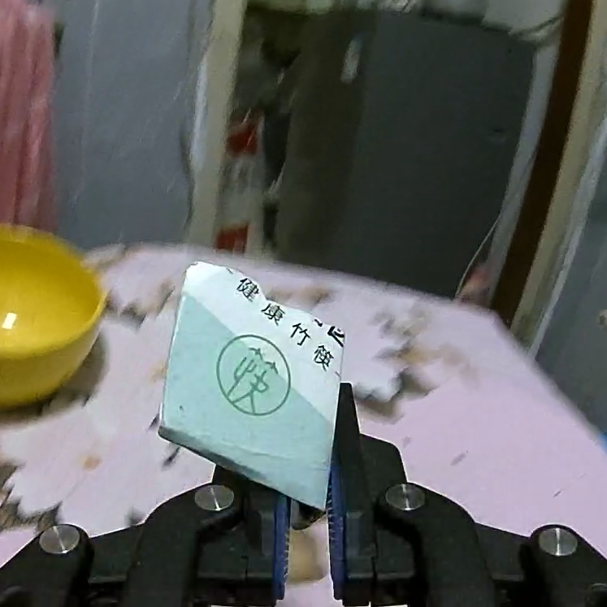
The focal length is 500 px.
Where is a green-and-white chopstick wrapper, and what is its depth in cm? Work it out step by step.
Pixel: (251, 390)
Endpoints: (167, 368), (337, 399)
Size in the image = sqrt((337 - 167)^2 + (399 - 368)^2) = 173 px
Real size ≈ 3.2 cm
Depth = focal length * real size / size in the image = 500 * 3.2 / 173 = 9.2 cm
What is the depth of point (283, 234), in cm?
160.9
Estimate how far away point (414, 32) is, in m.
1.016
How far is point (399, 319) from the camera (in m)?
0.393
